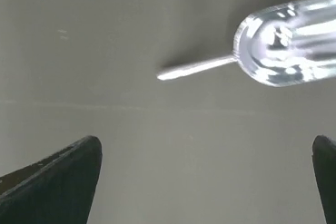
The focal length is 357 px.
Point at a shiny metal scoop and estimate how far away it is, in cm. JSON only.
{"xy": [320, 37], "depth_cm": 27.2}
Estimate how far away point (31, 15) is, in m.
0.272
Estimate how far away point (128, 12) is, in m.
0.278
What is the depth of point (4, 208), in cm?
7.9
